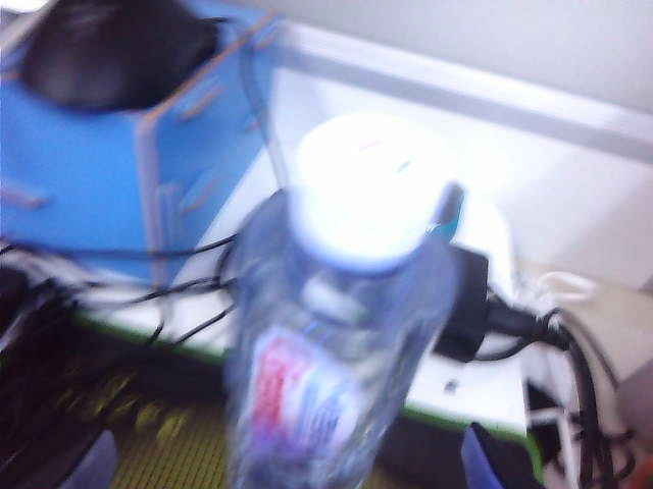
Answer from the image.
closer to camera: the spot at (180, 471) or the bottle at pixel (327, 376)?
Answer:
the bottle at pixel (327, 376)
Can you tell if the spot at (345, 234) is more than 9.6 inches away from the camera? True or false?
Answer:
false
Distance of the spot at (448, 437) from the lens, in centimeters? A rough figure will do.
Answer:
approximately 25 centimeters
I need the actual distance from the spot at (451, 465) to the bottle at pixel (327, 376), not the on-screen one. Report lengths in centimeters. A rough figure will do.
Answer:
approximately 16 centimeters
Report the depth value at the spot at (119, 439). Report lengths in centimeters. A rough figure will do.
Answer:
approximately 22 centimeters
